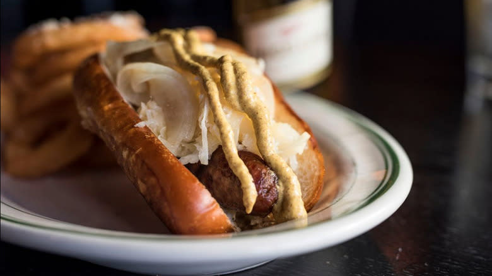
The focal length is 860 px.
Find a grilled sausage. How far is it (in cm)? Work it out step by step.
Position in the image: (233, 184)
Endpoints: (200, 169), (277, 196)
Span in the image = √((277 - 200)² + (196 - 169)²) = 82 px
Real span ≈ 3.8 cm
Depth = focal length · real span / span in the image = 860 · 3.8 / 82 = 39.9 cm
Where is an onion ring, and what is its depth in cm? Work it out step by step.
Position in the image: (73, 35)
Endpoints: (12, 49), (142, 20)
Span in the image = √((142 - 12)² + (49 - 20)²) = 133 px
Real span ≈ 9.0 cm
Depth = focal length · real span / span in the image = 860 · 9.0 / 133 = 58.2 cm
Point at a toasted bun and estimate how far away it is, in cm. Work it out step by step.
Position in the image: (166, 167)
Endpoints: (79, 112), (308, 208)
Span in the image = √((308 - 79)² + (208 - 112)²) = 248 px
Real span ≈ 12.0 cm
Depth = focal length · real span / span in the image = 860 · 12.0 / 248 = 41.6 cm
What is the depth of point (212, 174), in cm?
40.3
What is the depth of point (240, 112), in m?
0.412
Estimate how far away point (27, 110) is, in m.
0.553
